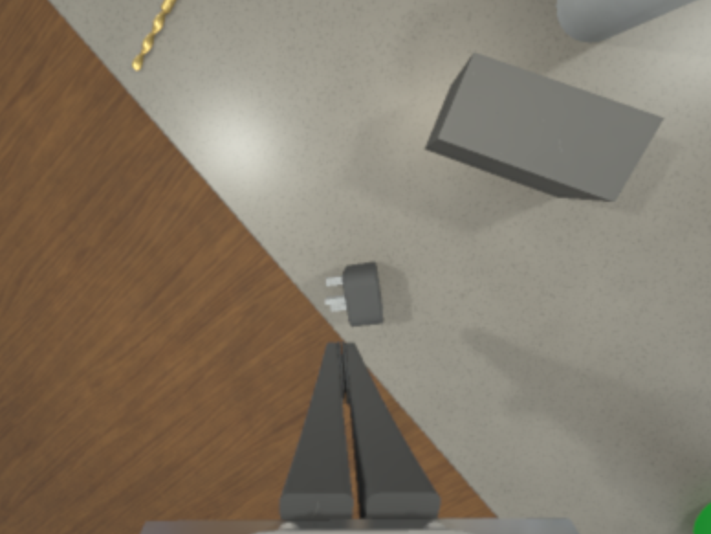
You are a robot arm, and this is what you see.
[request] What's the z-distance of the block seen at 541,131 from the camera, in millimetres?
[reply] ~210 millimetres
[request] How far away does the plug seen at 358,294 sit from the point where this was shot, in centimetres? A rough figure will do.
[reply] ~26 centimetres
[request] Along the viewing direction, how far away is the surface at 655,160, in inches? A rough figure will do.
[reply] ~11 inches
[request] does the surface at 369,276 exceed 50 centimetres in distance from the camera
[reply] No
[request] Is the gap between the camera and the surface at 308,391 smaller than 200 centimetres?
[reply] Yes
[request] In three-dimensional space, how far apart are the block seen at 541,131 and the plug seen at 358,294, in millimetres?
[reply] ~145 millimetres
